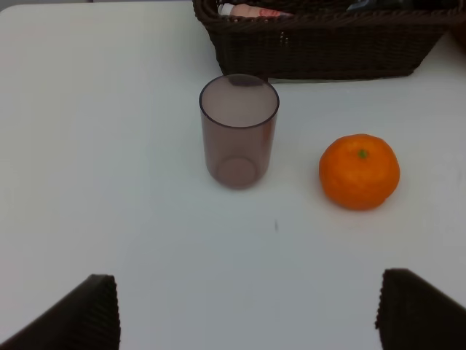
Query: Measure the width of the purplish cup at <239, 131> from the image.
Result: 2.5 in
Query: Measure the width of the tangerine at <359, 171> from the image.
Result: 2.8 in
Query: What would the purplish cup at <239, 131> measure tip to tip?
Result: 4.3 in
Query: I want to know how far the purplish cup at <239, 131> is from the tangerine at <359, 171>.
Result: 4.7 in
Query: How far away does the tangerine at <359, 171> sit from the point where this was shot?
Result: 15.8 in
